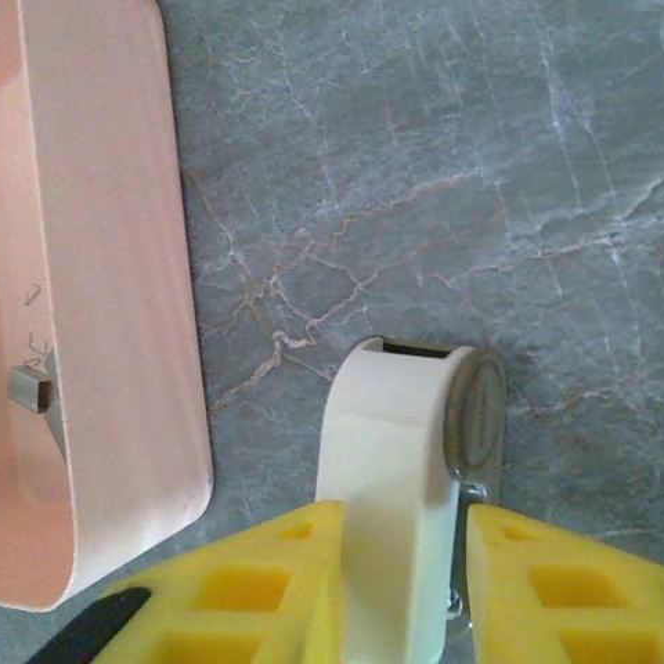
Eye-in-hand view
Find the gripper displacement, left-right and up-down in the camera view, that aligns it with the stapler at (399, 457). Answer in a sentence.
Adjust 0.2 centimetres left and 1.4 centimetres up.
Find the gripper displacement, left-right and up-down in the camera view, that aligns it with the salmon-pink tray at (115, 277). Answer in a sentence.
Adjust 7.4 centimetres left and 2.5 centimetres up.
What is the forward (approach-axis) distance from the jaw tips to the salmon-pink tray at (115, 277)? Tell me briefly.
About 5.7 centimetres.
